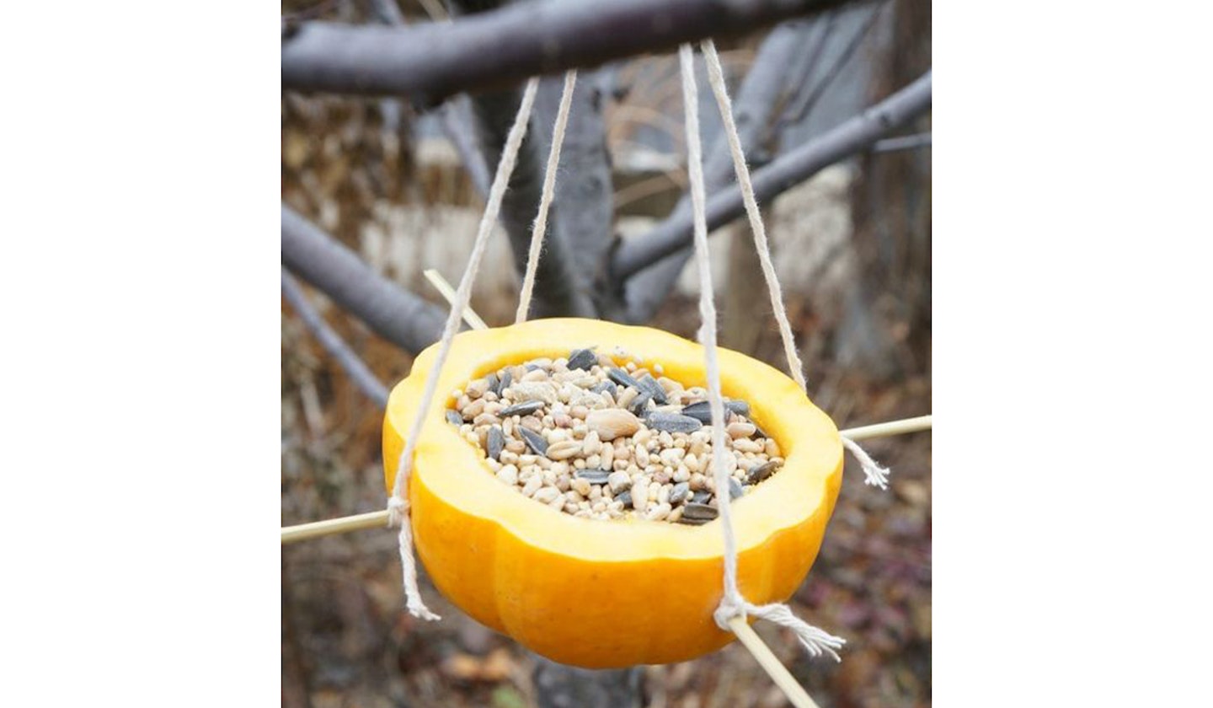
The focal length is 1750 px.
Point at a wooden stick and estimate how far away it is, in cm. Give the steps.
Location: (380, 518)
Opposite edges: (283, 533), (928, 421)
Size in the image = √((928 − 283)² + (533 − 421)²) = 655 px
Real size ≈ 20.1 cm
Distance = focal length × real size ÷ size in the image = 1750 × 20.1 ÷ 655 = 53.7 cm
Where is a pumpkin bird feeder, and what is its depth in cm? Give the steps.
Location: (592, 536)
Opposite edges: (524, 93), (796, 701)
Size in the image = √((796 − 524)² + (701 − 93)²) = 666 px
Real size ≈ 19.4 cm
Distance = focal length × real size ÷ size in the image = 1750 × 19.4 ÷ 666 = 51.0 cm
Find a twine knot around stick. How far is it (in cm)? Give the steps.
Location: (782, 619)
Opposite edges: (721, 603), (842, 646)
Size in the image = √((842 − 721)² + (646 − 603)²) = 128 px
Real size ≈ 3.6 cm
Distance = focal length × real size ÷ size in the image = 1750 × 3.6 ÷ 128 = 49.2 cm
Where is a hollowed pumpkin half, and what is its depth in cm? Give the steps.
Location: (598, 556)
Opposite edges: (387, 487), (824, 528)
Size in the image = √((824 − 387)² + (528 − 487)²) = 439 px
Real size ≈ 12.5 cm
Distance = focal length × real size ÷ size in the image = 1750 × 12.5 ÷ 439 = 49.8 cm
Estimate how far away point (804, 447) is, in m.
0.530
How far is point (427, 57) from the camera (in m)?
0.348
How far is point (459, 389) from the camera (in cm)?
55.9
